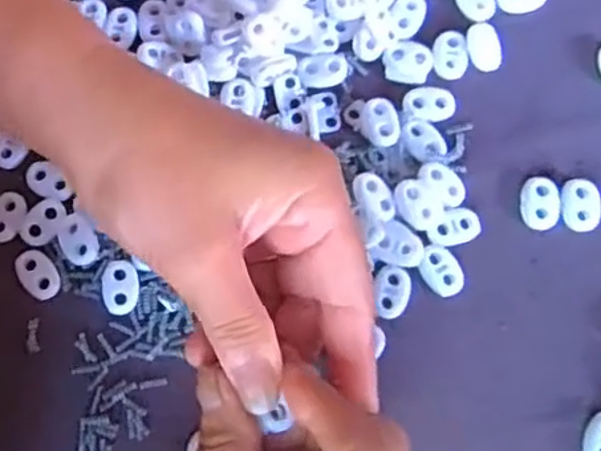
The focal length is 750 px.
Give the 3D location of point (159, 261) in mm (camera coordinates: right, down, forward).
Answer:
(-43, 11, 228)

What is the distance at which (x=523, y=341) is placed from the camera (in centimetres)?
34.2

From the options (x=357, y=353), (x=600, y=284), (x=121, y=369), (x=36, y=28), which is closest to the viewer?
(x=36, y=28)

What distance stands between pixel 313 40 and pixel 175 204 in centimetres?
15.0

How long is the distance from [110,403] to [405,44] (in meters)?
0.207

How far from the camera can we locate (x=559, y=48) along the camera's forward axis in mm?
369

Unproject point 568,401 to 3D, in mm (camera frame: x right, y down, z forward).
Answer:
(107, 71, 338)

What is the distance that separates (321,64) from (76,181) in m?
0.152

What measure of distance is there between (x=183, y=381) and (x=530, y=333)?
0.147 m

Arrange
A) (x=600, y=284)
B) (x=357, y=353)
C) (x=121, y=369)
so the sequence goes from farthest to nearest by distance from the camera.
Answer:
(x=600, y=284)
(x=121, y=369)
(x=357, y=353)

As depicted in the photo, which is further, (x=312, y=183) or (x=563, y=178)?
(x=563, y=178)

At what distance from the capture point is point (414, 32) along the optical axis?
0.357m

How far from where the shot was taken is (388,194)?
1.091 feet

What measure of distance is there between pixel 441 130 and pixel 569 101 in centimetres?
6.1

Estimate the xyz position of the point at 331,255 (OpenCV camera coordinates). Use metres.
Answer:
(0.009, 0.009, 0.246)

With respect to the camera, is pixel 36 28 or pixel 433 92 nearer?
pixel 36 28

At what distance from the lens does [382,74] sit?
352 mm

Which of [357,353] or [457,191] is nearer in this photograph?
[357,353]

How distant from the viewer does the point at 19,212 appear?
1.037ft

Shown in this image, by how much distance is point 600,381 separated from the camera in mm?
340

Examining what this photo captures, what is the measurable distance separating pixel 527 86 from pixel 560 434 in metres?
0.150

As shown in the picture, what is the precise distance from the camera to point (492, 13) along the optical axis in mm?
366

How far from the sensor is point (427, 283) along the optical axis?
13.26 inches
